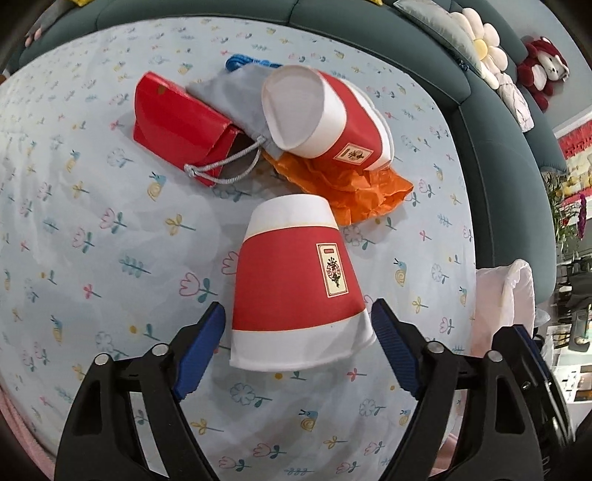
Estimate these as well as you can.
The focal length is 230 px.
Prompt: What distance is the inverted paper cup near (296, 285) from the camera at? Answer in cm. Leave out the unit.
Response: 10

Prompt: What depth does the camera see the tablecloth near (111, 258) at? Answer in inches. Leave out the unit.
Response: 4

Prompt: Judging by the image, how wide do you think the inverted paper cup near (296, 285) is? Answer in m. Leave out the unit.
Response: 0.07

